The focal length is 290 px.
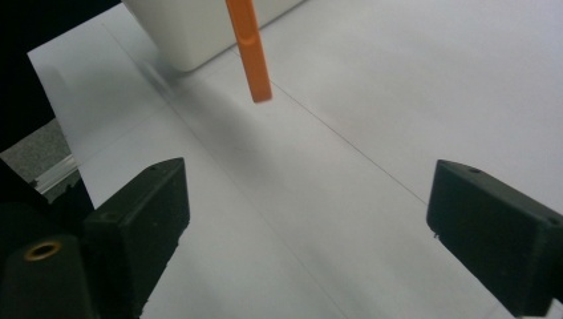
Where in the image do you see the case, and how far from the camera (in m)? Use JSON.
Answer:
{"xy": [202, 27], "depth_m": 0.288}

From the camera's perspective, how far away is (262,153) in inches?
9.81

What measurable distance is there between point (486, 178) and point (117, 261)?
95 millimetres

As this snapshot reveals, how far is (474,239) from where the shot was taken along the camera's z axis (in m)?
0.08

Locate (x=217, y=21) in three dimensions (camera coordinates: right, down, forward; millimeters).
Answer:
(-65, -140, 294)

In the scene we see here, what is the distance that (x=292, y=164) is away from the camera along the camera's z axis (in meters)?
0.24

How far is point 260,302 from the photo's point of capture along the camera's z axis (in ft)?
0.62

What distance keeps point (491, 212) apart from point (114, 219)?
0.09 meters

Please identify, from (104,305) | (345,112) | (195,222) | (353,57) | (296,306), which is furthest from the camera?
(353,57)

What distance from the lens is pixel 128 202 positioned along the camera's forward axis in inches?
2.66

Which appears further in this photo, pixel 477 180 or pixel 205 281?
pixel 205 281

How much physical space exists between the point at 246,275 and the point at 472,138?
0.20 m

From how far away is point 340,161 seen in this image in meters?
0.23

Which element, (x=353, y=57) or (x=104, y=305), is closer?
(x=104, y=305)

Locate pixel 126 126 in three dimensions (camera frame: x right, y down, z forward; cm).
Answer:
(-15.9, -3.3, 29.6)

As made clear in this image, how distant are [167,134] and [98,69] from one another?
164 millimetres

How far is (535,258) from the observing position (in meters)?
0.06

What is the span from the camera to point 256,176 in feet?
0.78
